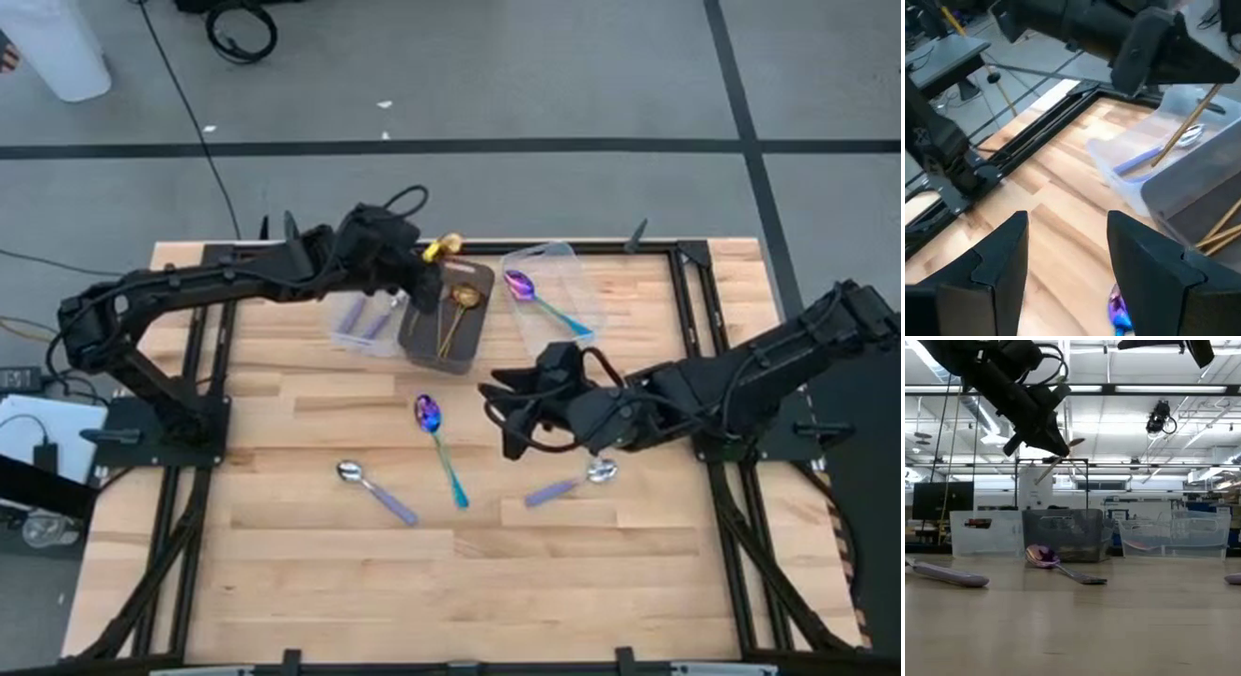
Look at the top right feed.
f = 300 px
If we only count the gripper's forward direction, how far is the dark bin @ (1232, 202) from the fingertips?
In the gripper's forward direction, the gap from the tips to the dark bin @ (1232, 202) measures 26.1 cm.
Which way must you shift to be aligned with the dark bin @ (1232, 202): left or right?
In this image, the dark bin @ (1232, 202) sits on the gripper's right.
